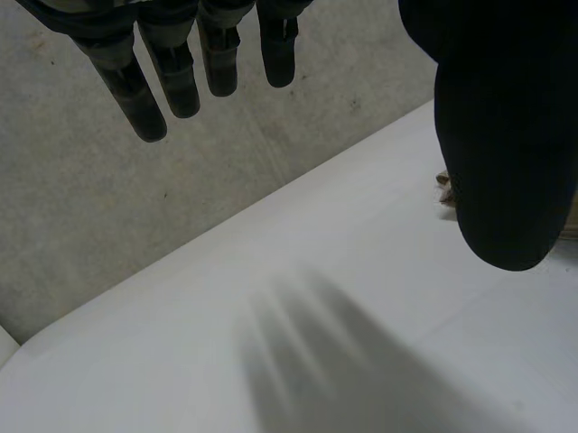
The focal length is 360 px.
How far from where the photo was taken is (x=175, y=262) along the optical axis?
0.62m

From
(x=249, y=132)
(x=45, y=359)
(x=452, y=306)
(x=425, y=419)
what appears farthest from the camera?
(x=249, y=132)

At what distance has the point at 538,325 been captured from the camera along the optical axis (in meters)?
0.25

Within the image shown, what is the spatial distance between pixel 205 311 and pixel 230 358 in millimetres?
107

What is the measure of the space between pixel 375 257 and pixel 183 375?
0.782 feet

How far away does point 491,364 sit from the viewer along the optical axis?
0.786 ft

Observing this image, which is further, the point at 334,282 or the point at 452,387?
the point at 334,282

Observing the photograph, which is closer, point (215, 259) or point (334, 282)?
point (334, 282)

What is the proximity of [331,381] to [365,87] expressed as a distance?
618 mm

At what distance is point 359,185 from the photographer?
56.5 centimetres

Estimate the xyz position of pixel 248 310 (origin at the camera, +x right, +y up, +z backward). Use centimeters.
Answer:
(-4.8, -10.6, -41.3)

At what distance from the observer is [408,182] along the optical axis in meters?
0.50

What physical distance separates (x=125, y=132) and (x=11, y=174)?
0.20 metres

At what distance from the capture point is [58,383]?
44.4 centimetres

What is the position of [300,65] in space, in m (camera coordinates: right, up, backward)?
(0.020, 0.301, -0.688)

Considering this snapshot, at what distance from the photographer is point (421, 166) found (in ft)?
1.72

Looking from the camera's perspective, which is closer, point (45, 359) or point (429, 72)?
point (45, 359)

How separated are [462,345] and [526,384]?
1.84 inches

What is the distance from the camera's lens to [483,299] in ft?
0.94

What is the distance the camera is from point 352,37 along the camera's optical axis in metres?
0.71

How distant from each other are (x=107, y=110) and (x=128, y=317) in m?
0.35

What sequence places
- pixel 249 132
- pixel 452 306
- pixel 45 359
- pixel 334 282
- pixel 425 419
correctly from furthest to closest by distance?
1. pixel 249 132
2. pixel 45 359
3. pixel 334 282
4. pixel 452 306
5. pixel 425 419

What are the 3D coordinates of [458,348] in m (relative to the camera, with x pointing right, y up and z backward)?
(0.125, -0.096, -0.261)
